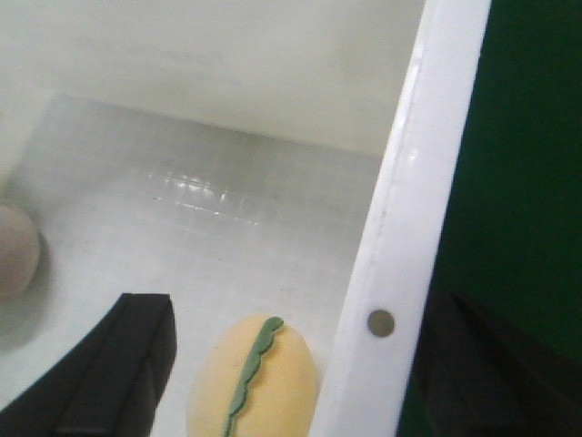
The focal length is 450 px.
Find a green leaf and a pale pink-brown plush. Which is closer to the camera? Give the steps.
Green leaf: pixel (240, 394), depth ≈ 25.6 cm
Pale pink-brown plush: pixel (14, 250), depth ≈ 33.7 cm
Depths: 25.6 < 33.7
Closer to the camera: green leaf
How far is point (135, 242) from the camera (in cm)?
35.9
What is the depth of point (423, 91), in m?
0.121
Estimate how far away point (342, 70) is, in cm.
24.6
